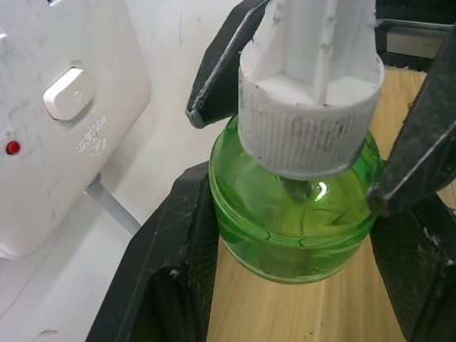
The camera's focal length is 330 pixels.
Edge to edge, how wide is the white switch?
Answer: about 1.3 centimetres
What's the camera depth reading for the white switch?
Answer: about 10.6 centimetres
